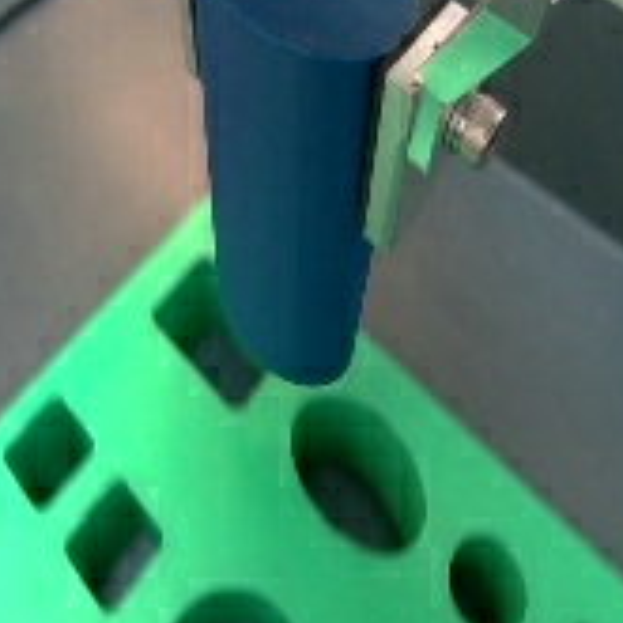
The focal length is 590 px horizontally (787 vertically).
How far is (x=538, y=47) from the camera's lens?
0.317 m

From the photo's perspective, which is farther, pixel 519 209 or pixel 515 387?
pixel 519 209

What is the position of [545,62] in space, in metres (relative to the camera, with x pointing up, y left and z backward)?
(0.101, -0.126, -0.319)

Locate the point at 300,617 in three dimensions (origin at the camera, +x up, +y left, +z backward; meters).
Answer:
(-0.078, 0.004, -0.207)

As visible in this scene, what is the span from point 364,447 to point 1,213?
233 millimetres

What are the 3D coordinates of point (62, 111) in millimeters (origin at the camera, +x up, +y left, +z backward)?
(98, 163, -366)

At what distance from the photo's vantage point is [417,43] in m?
0.113

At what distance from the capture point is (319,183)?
0.429 ft

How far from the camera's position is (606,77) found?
304 millimetres

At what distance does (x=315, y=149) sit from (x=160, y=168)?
0.814ft

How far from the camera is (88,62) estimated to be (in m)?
0.387

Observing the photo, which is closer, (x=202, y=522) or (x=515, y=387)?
(x=202, y=522)

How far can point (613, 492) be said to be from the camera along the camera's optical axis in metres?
0.285

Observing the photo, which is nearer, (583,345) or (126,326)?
(126,326)

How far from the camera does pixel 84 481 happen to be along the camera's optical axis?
22.0 centimetres

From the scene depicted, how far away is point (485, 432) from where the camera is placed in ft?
0.961

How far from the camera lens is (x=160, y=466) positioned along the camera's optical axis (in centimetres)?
22.5

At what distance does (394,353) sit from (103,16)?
0.916 ft

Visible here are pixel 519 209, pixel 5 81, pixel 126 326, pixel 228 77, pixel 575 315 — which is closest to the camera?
pixel 228 77

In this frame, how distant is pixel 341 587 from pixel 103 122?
0.265m

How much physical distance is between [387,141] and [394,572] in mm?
134

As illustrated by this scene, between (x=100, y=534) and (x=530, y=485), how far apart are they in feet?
0.625

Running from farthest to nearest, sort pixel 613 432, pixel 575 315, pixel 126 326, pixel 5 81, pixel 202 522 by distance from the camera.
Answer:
pixel 5 81, pixel 575 315, pixel 613 432, pixel 126 326, pixel 202 522
